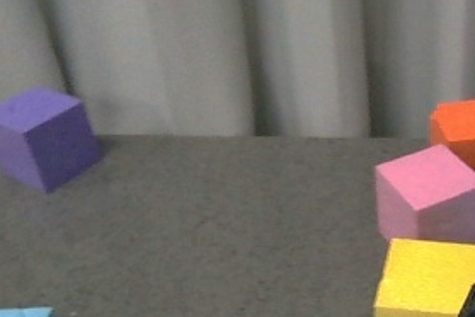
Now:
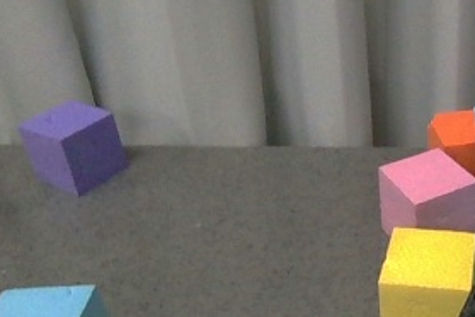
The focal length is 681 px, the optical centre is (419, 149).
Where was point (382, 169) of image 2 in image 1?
[379, 168]
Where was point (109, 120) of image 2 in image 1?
[79, 109]
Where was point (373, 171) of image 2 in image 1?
[370, 167]
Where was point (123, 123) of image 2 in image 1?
[97, 110]
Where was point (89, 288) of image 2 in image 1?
[45, 311]
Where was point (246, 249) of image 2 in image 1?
[228, 256]
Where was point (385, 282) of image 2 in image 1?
[383, 304]
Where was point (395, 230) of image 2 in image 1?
[394, 242]
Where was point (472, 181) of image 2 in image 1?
out of view
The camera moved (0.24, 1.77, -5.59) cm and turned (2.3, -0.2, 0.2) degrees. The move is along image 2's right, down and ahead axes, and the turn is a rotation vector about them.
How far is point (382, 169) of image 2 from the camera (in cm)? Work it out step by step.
Match in image 1: (379, 168)
Lens distortion: small
Without the rotation = (379, 168) rotated by (-2.3, 0.2, -0.2) degrees = (381, 196)
Parallax in y = 196 - 169 = 27 px
Pixels from centre = 196 - 149 = 47 px
Depth = (focal length * move down - pixels from centre * move ahead) / parallax = (681 * 1.77 - 47 * (-5.59)) / 27 = (1205.37 - (-262.73)) / 27 = 1468.1 / 27 = 54.4 cm
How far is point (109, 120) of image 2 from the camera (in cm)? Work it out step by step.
Match in image 1: (79, 109)
Lens distortion: small
Without the rotation = (79, 109) rotated by (-2.3, 0.2, -0.2) degrees = (82, 138)
Parallax in x = 82 - 109 = -27 px
Pixels from centre = 82 - 419 = -337 px
Depth = (focal length * move right - pixels from centre * move ahead) / parallax = (681 * 0.24 - (-337) * (-5.59)) / (-27) = (163.44 - 1883.83) / (-27) = -1720.39 / (-27) = 63.7 cm
